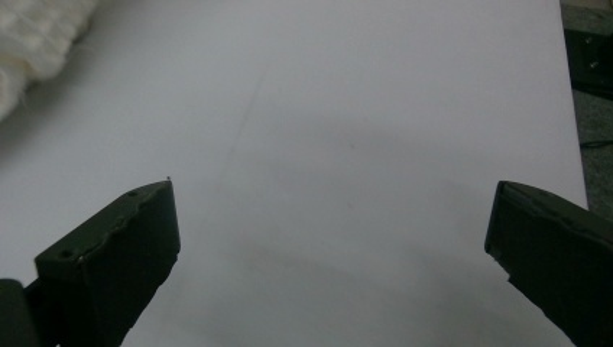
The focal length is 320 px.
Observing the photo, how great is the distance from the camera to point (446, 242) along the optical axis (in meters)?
0.119

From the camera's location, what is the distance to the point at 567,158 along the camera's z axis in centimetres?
13.4

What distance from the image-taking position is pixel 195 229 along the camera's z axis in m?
0.131

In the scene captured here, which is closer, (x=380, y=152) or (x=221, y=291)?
(x=221, y=291)

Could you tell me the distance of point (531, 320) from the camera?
10.8 cm

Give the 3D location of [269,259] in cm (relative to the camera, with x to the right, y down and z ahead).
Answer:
(-1.4, 3.4, 12.3)

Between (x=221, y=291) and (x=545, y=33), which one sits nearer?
(x=221, y=291)

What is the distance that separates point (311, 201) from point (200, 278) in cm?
5.3

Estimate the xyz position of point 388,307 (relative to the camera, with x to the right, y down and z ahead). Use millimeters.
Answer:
(30, 48, 112)

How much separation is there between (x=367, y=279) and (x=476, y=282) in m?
0.038

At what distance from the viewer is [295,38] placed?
0.612 feet

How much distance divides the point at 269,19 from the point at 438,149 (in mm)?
132

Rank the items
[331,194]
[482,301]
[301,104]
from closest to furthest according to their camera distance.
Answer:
1. [482,301]
2. [331,194]
3. [301,104]

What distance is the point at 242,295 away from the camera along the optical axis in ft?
0.384

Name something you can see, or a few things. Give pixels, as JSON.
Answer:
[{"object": "towel sheet", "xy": [35, 44]}]

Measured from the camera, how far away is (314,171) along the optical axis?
0.141 meters

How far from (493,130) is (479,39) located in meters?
0.065

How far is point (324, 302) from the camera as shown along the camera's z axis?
0.114 metres
